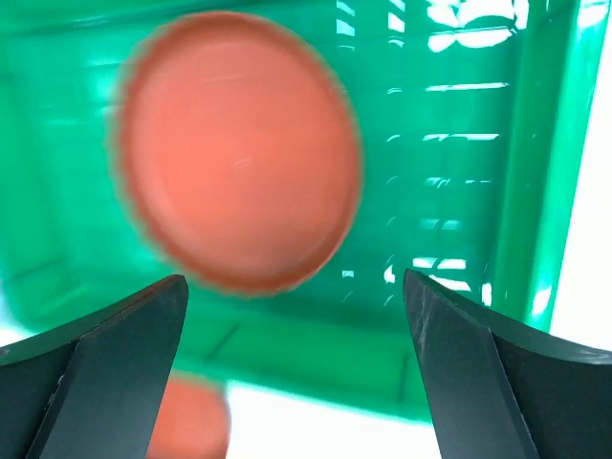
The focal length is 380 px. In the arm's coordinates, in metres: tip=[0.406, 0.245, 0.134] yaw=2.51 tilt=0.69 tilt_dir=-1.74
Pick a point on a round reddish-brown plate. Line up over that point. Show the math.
Round reddish-brown plate: at (241, 153)
Spot straight below the gripper: (353, 224)
Offset right in the picture: about -0.077 m
Offset up in the picture: about 0.043 m
Picture right, in the arm's axes = (cos(yaw), sin(yaw)) = (cos(2.51), sin(2.51)) = (-0.807, 0.590)
Picture up, in the arm's axes = (-sin(yaw), cos(yaw)) = (-0.590, -0.807)
Move = offset right * picture right + offset up * picture up = -0.077 * (-0.807, 0.590) + 0.043 * (-0.590, -0.807) = (0.037, -0.080) m
New position = tip + move = (0.406, 0.245) + (0.037, -0.080) = (0.443, 0.165) m
Length of the move = sqrt(0.037^2 + (-0.080)^2) = 0.088 m
Lined up to begin with (within 0.02 m)? 0.088 >= 0.02, so no
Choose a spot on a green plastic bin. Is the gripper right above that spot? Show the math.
Green plastic bin: at (470, 91)
Spot straight below the gripper: (353, 224)
Offset right in the picture: about 0.061 m
Offset up in the picture: about 0.077 m
Picture right, in the arm's axes = (cos(yaw), sin(yaw)) = (cos(2.51), sin(2.51)) = (-0.807, 0.590)
Picture up, in the arm's axes = (-sin(yaw), cos(yaw)) = (-0.590, -0.807)
Move = offset right * picture right + offset up * picture up = 0.061 * (-0.807, 0.590) + 0.077 * (-0.590, -0.807) = (-0.095, -0.026) m
New position = tip + move = (0.406, 0.245) + (-0.095, -0.026) = (0.311, 0.219) m
Length of the move = sqrt((-0.095)^2 + (-0.026)^2) = 0.098 m
Lined up (within 0.02 m)? 0.098 >= 0.02, so no
